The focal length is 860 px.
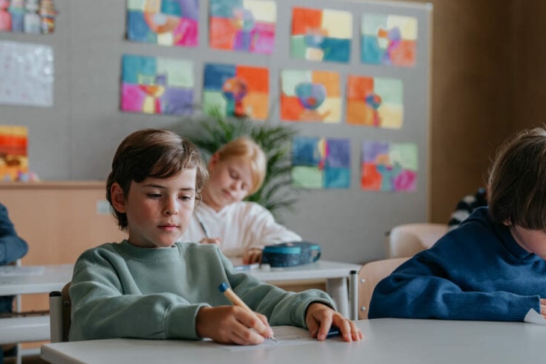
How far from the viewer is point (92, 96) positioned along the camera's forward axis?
4.47 meters

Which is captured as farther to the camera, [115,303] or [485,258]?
[485,258]

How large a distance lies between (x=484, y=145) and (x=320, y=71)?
129cm

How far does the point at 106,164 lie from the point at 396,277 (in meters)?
3.12

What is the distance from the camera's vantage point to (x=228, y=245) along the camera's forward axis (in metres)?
3.11

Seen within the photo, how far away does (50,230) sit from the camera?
3859 millimetres

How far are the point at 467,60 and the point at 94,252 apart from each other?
452cm

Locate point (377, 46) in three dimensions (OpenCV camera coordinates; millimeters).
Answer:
(641, -831, 5285)

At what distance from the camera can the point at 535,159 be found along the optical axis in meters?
1.60

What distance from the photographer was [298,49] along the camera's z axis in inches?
199

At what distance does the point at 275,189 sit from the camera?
484 cm

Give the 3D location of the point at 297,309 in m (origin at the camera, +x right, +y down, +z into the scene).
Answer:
(0.04, 0.20, 1.33)

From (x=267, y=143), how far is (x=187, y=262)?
3.23 metres

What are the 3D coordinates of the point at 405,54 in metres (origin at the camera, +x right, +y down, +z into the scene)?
(0.82, -0.79, 5.36)

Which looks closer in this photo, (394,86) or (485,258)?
(485,258)

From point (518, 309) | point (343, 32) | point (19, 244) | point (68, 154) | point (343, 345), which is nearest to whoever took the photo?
point (343, 345)

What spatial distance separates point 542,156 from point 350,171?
11.8ft

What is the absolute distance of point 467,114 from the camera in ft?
18.3

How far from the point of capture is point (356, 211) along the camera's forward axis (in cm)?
522

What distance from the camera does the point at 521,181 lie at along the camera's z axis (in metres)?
1.60

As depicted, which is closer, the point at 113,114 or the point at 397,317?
the point at 397,317

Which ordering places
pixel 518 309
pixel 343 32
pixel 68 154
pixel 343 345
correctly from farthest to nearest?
pixel 343 32 → pixel 68 154 → pixel 518 309 → pixel 343 345

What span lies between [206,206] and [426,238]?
0.82 metres
